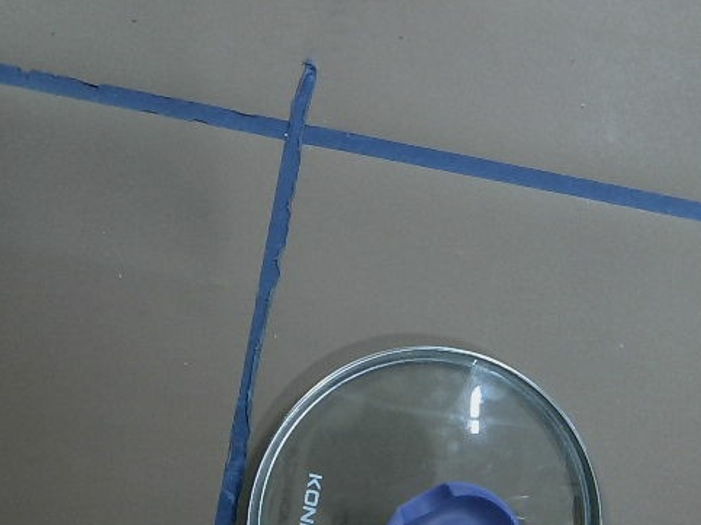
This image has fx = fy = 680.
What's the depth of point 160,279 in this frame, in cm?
32.8 centimetres

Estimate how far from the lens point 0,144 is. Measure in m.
0.327 metres

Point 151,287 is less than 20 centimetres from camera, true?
no

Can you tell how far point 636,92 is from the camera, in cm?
36.2 centimetres

